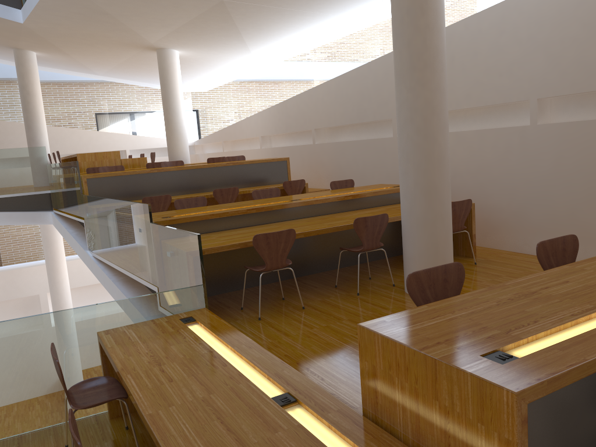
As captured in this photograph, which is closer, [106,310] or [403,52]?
[106,310]

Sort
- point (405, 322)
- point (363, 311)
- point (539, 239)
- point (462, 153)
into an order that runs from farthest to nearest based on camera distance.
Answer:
point (462, 153), point (539, 239), point (363, 311), point (405, 322)

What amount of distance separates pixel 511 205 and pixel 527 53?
1.59 metres

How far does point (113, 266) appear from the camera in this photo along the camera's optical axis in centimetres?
600

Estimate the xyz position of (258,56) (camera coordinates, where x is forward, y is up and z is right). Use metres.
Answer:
(10.55, 3.41, -0.81)

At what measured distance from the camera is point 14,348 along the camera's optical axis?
10.8ft

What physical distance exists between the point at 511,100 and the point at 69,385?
16.3ft

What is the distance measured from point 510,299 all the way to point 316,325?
187 cm

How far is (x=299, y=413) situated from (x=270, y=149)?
28.8 feet

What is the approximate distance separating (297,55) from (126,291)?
5.68m

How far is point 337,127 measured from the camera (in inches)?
348

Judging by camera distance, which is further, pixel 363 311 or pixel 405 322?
pixel 363 311

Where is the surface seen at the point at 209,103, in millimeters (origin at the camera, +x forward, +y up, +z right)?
(13713, 3178, -2358)

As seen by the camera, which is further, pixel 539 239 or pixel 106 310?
pixel 539 239

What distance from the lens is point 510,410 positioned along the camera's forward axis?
147 centimetres

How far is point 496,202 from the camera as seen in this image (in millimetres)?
5896

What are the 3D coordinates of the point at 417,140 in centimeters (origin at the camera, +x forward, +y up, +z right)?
(421, 68, 97)

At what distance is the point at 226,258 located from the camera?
4984 millimetres

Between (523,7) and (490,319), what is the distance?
4.41 meters

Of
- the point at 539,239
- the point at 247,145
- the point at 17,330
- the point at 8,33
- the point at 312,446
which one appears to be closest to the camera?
the point at 312,446

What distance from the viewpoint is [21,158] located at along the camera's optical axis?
8811 millimetres

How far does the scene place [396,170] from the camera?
732 centimetres

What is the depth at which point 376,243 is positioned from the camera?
468 centimetres
